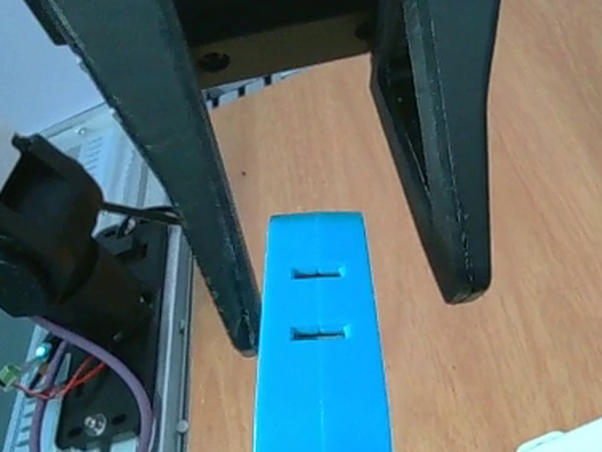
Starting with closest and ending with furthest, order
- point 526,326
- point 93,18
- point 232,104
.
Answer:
point 93,18, point 526,326, point 232,104

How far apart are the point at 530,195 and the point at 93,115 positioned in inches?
19.10

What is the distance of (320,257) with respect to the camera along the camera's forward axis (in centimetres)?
9.8

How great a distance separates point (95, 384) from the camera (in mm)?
431

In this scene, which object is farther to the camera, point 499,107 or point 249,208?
point 249,208

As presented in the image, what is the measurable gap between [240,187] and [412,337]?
8.67 inches

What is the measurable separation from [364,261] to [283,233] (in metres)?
0.015

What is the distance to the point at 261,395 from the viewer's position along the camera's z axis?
0.252 ft

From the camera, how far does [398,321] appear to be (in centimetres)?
37.8

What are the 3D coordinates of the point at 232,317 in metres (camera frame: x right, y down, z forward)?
(-0.012, 0.016, 0.108)

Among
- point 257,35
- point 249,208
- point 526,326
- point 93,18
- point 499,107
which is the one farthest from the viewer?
point 249,208

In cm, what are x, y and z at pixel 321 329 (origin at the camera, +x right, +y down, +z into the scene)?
(0.3, 1.4, 8.6)

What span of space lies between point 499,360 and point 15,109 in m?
0.593

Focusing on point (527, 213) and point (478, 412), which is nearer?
point (478, 412)

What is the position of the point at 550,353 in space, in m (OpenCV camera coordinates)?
(0.132, 0.068, 0.325)

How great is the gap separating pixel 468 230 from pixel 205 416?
32.0 cm

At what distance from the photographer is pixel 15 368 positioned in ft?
1.452

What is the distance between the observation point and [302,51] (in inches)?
6.09

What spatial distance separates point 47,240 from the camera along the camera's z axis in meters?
0.367

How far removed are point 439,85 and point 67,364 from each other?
1.350 feet

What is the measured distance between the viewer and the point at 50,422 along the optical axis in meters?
0.432

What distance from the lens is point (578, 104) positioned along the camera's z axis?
428mm

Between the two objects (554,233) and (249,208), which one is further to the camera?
(249,208)
